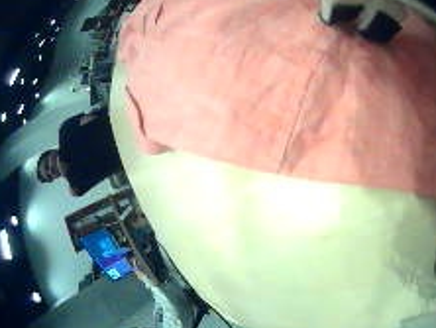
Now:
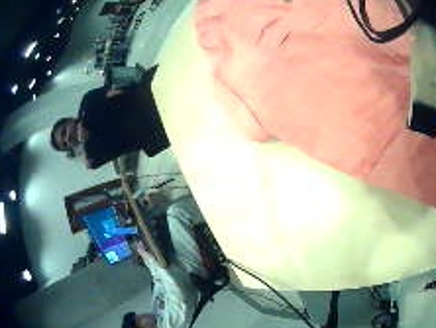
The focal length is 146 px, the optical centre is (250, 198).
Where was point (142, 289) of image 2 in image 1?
[144, 303]
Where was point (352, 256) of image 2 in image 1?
[302, 322]
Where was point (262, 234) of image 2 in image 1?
[209, 279]
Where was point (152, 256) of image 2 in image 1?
[144, 274]
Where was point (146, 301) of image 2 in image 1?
[149, 315]
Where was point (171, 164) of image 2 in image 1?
hidden
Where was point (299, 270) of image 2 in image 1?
[252, 318]
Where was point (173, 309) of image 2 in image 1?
[170, 325]
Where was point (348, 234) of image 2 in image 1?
[290, 304]
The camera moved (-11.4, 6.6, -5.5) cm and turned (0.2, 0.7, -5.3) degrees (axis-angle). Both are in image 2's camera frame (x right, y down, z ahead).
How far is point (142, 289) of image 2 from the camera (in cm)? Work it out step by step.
Same point in image 1: (144, 303)
Lens distortion: too large to triangulate
Depth by eye: about 163.1 cm
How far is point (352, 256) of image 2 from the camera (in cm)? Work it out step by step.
Same point in image 1: (302, 322)
Lens distortion: too large to triangulate
Depth by eye: about 19.4 cm
